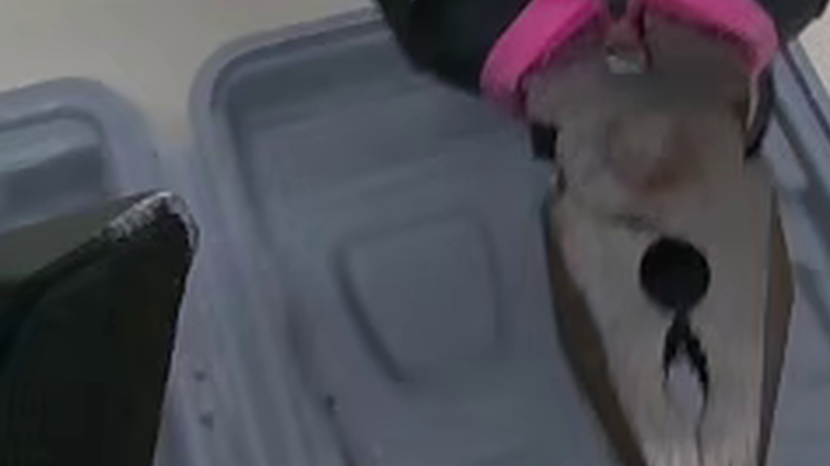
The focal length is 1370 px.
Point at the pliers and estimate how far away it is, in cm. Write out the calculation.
Location: (646, 92)
Endpoints: (415, 58), (776, 50)
Apparent size = √((776 − 415)² + (58 − 50)²) = 361 px
Physical size ≈ 4.3 cm
Distance = focal length × physical size / apparent size = 1370 × 4.3 / 361 = 16.3 cm
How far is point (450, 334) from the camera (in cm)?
25.0
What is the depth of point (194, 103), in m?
0.252
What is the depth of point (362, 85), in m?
0.274
